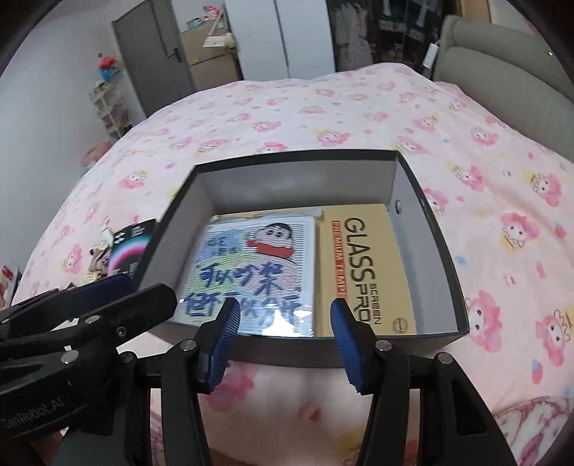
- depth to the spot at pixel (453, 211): 28.4 centimeters
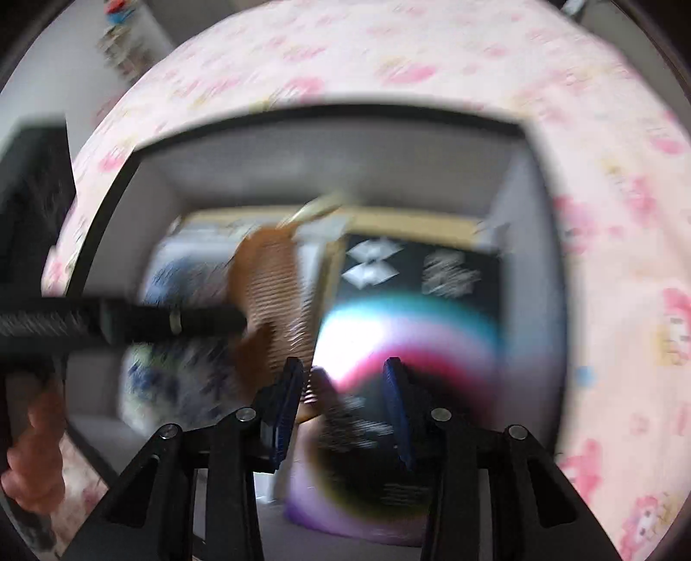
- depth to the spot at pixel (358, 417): 12.8 centimeters
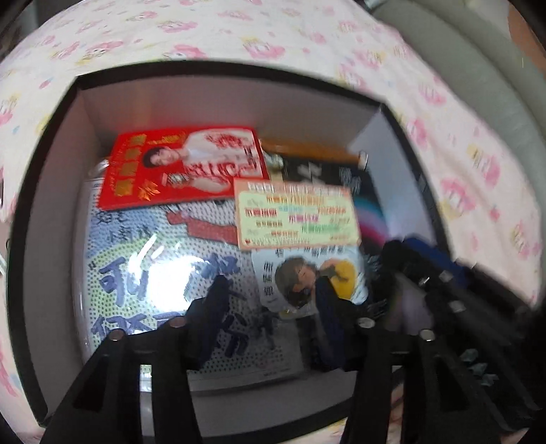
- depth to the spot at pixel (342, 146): 24.8 centimeters
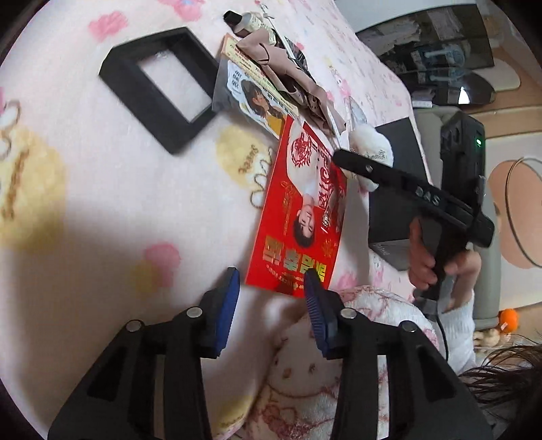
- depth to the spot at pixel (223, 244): 10.6 centimeters
